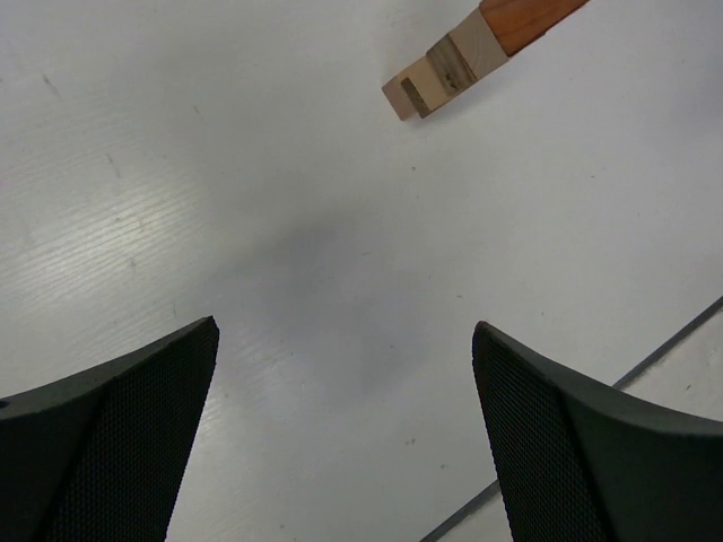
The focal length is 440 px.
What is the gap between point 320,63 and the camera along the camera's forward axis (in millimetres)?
318

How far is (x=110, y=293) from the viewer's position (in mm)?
286

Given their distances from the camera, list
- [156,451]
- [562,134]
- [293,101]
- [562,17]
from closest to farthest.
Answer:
[156,451] < [562,17] < [293,101] < [562,134]

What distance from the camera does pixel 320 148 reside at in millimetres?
323

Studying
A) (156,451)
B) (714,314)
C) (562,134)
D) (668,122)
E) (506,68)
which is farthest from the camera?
(714,314)

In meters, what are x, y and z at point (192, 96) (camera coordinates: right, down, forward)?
(-0.112, -0.118, 0.293)

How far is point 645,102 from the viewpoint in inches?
16.56

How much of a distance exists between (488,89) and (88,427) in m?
0.37

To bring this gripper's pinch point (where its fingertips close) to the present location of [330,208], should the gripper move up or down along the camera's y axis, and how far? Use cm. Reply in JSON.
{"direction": "up", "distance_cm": 6.6}

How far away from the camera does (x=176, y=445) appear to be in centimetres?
11.7

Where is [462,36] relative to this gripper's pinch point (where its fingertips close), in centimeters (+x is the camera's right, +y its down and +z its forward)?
(5.9, -14.1, 7.9)

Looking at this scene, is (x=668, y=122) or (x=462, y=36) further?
(x=668, y=122)

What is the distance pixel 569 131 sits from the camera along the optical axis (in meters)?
0.40

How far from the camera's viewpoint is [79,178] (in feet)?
0.90

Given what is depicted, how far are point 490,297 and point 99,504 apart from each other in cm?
34.0

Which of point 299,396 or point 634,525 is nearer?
point 634,525

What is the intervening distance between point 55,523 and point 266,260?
25.0 centimetres

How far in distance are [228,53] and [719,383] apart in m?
0.58

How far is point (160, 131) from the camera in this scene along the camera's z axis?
0.29 m

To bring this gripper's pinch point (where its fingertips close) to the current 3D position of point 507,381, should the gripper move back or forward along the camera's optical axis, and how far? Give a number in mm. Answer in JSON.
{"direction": "back", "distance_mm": 38}

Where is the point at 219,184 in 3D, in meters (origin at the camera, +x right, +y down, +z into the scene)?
(-0.096, -0.061, 0.303)

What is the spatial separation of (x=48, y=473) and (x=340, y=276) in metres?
0.27

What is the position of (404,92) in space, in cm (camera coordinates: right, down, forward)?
(3.2, -12.8, 31.1)

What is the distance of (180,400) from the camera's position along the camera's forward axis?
0.12m

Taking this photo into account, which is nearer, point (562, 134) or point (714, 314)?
point (562, 134)

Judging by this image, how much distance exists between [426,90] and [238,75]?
0.421 ft

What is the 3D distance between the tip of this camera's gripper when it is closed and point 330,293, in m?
0.19
